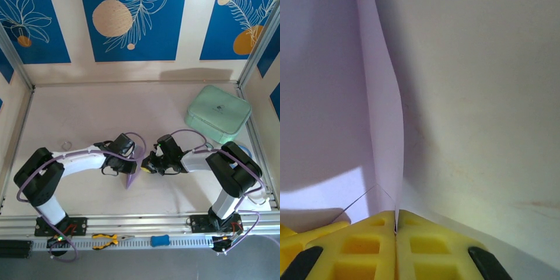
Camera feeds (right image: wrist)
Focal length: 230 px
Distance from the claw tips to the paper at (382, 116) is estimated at 1.7 in.
